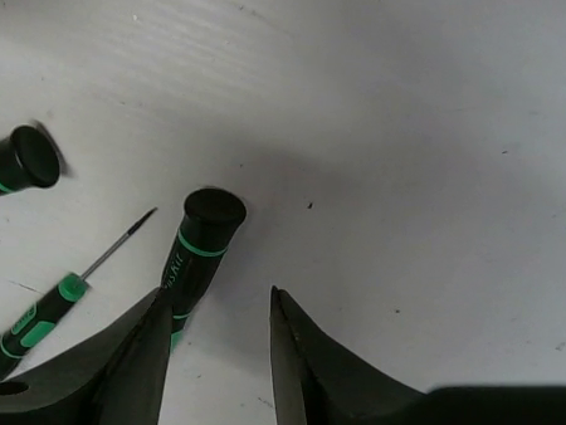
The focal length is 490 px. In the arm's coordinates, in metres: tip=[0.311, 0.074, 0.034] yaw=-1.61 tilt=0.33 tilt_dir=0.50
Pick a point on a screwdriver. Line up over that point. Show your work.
Screwdriver: pixel (213, 218)
Spot straight below the gripper: (233, 256)
Gap right in the picture ≈ -0.004 m
Gap up in the picture ≈ 0.023 m
Picture right, in the arm's axes = (cos(yaw), sin(yaw)) = (cos(-1.61), sin(-1.61)) = (-0.039, -0.999)
Picture up, in the arm's axes = (-sin(yaw), cos(yaw)) = (0.999, -0.039)
Move = gap right × picture right + gap up × picture up = -0.004 × (-0.039, -0.999) + 0.023 × (0.999, -0.039) = (0.023, 0.003) m
New position = tip + move = (0.311, 0.074) + (0.023, 0.003) = (0.334, 0.077) m
Distance to move = √(0.023² + 0.003²) = 0.023 m
Already lined up (within 0.02 m)? 0.023 ≥ 0.02, so no
